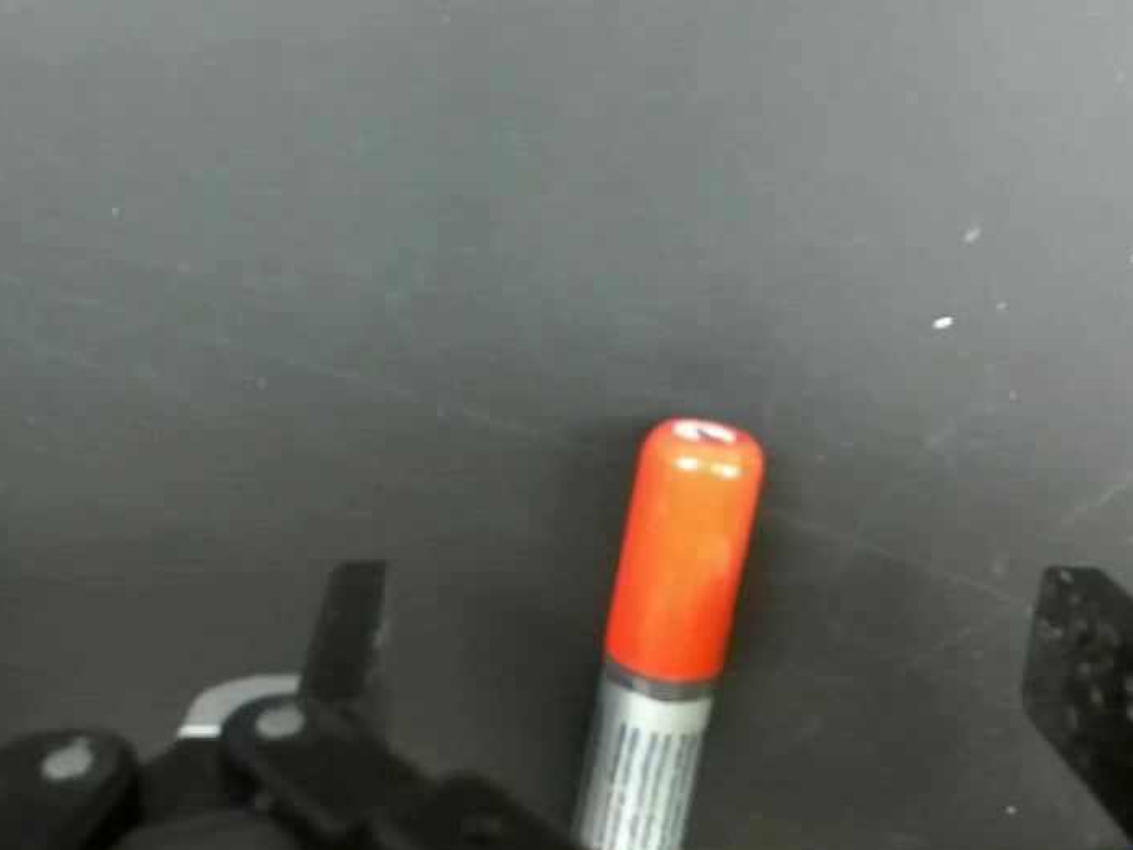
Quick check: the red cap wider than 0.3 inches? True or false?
true
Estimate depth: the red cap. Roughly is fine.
7 inches
